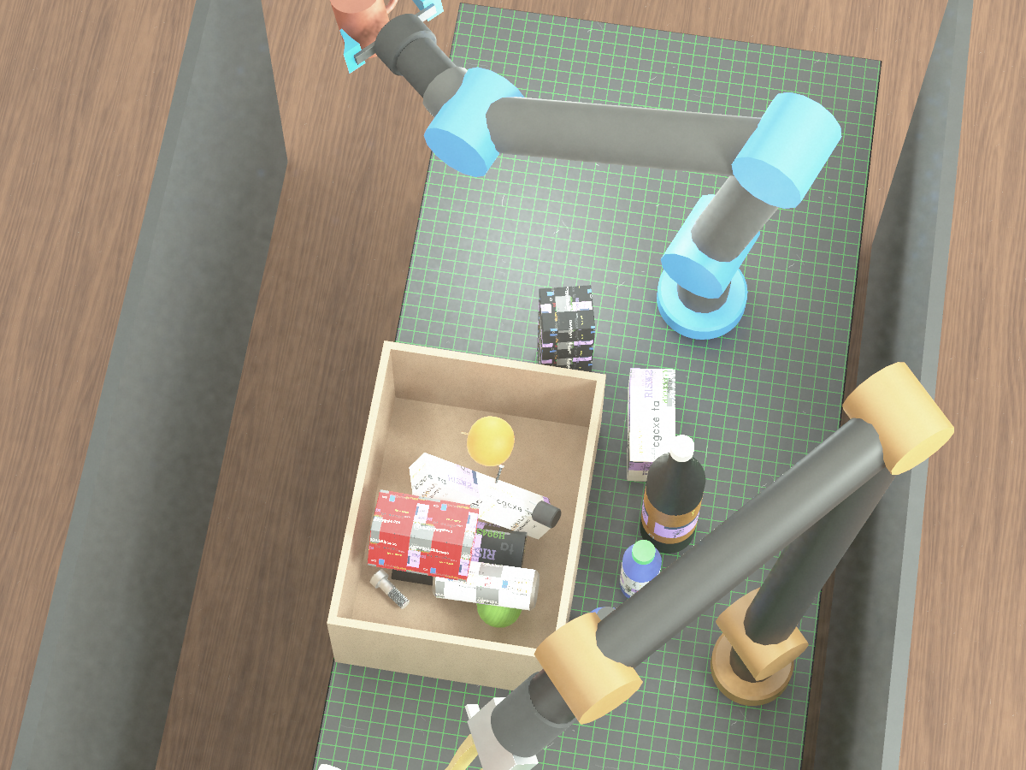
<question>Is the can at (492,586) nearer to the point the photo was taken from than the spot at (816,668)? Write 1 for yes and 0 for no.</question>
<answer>1</answer>
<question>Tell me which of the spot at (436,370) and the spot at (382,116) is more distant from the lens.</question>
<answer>Farther: the spot at (382,116)</answer>
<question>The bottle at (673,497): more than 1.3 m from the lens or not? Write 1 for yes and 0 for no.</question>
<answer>1</answer>
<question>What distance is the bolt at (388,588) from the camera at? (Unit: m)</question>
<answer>Depth: 3.32 m.</answer>
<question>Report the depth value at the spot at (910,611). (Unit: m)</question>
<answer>Roughly 3.03 m from the viewpoint.</answer>
